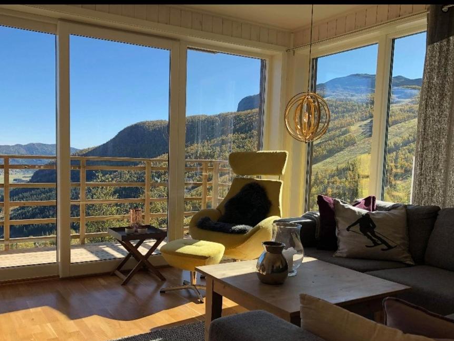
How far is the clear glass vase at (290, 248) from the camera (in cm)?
242.8
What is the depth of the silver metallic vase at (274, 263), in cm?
226.0
